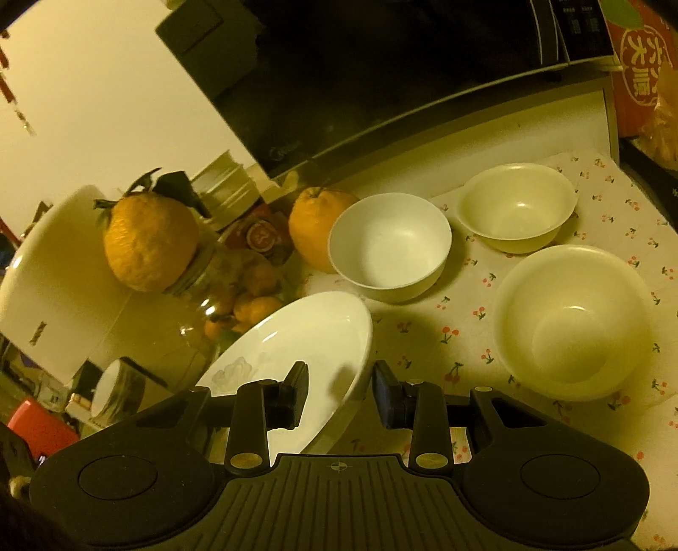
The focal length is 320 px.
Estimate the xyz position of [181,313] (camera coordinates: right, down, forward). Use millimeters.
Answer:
(-179, 22, 325)

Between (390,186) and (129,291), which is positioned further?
(390,186)

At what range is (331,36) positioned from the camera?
22.1cm

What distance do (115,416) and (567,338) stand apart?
39.9 cm

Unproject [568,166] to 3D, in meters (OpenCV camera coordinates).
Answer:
(0.269, -0.149, 0.279)

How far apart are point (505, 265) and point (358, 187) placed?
217 mm

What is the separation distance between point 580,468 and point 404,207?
286 mm

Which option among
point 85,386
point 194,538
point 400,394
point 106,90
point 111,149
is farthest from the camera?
point 111,149

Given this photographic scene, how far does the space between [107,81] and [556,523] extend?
2.074 feet

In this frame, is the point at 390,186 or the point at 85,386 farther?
the point at 390,186

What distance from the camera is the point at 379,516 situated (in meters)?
0.04

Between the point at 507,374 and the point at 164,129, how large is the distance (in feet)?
1.82

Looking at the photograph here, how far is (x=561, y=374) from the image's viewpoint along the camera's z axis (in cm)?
17.3

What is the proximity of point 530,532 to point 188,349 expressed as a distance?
400mm

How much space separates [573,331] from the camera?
7.28 inches

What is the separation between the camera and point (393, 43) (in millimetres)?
222

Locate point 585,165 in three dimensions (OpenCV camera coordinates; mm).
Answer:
(285, -149, 264)

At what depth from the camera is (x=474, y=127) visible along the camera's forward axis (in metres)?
0.32

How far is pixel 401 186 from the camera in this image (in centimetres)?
38.6

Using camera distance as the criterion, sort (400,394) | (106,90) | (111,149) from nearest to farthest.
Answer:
1. (400,394)
2. (106,90)
3. (111,149)

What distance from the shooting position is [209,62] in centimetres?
23.9

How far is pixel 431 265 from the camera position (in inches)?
11.56
